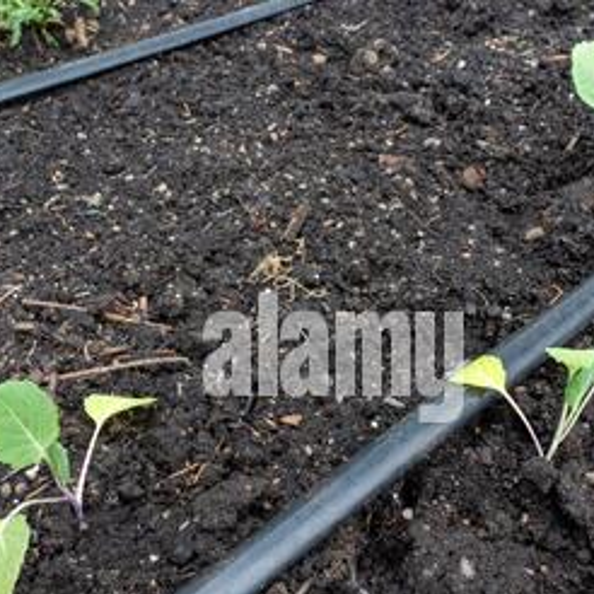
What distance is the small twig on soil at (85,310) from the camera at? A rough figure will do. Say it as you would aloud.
sixty centimetres
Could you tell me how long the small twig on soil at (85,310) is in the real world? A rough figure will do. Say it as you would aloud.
six centimetres
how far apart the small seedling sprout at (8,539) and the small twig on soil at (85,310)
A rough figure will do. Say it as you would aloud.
fifteen centimetres
